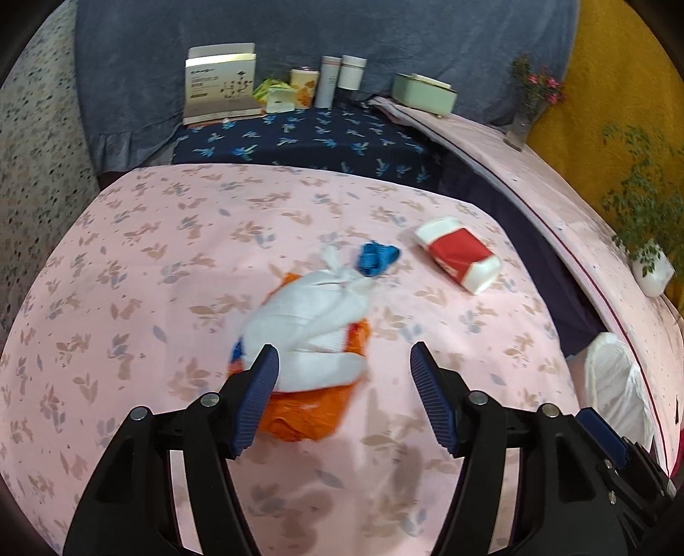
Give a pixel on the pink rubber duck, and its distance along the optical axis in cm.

I don't see the pink rubber duck anywhere in the frame.

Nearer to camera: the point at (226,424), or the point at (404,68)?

The point at (226,424).

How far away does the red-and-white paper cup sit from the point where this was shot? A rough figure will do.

25 centimeters.

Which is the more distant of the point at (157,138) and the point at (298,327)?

The point at (157,138).

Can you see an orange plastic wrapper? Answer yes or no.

Yes.

